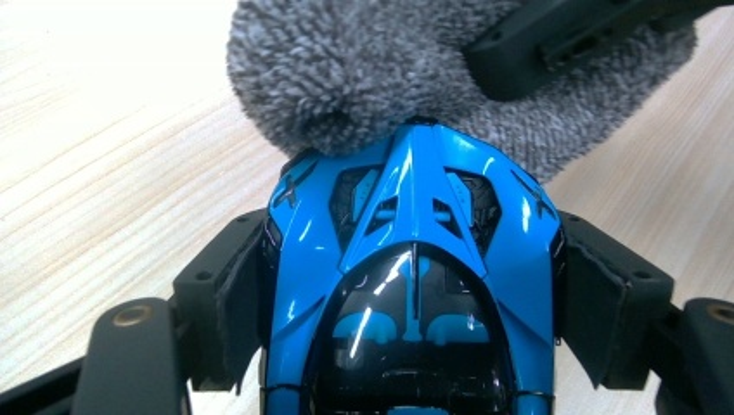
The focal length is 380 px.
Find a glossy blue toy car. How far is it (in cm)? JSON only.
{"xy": [414, 237], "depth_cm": 7.1}
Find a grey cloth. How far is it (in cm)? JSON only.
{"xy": [345, 64], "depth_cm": 8.0}
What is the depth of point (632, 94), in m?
0.103
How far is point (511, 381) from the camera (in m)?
0.068
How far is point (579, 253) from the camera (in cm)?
7.4
